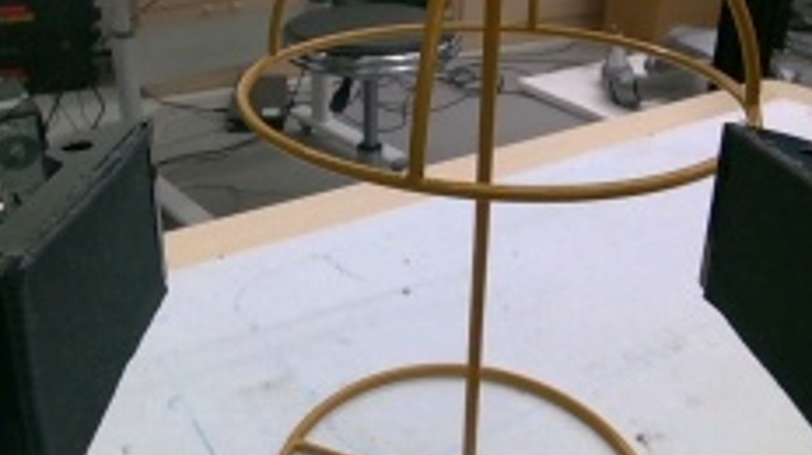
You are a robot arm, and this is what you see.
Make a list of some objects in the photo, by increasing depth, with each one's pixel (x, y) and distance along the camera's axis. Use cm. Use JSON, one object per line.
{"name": "black round stool", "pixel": [365, 61], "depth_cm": 125.4}
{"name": "black power supply", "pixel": [271, 96], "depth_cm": 258.3}

